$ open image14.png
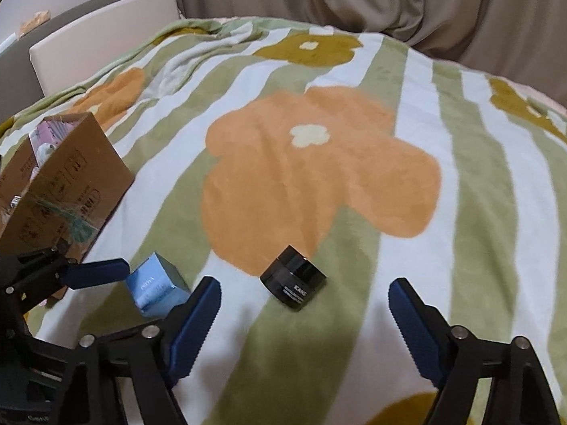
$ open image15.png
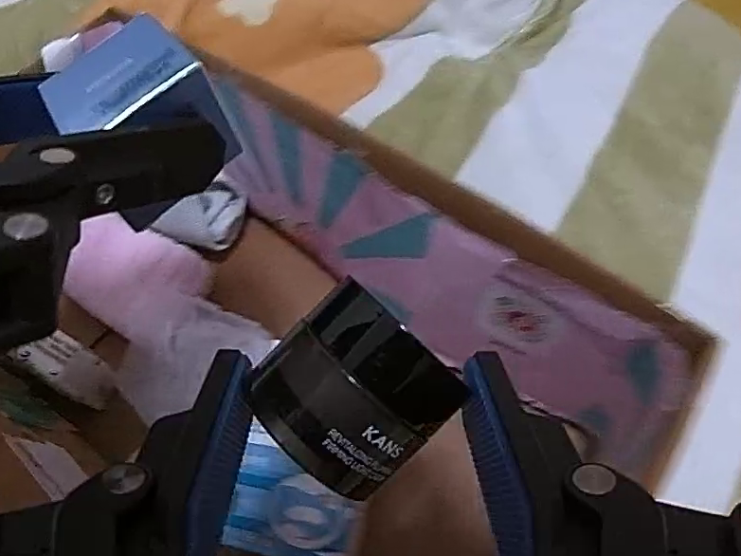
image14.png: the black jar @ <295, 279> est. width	0.036m
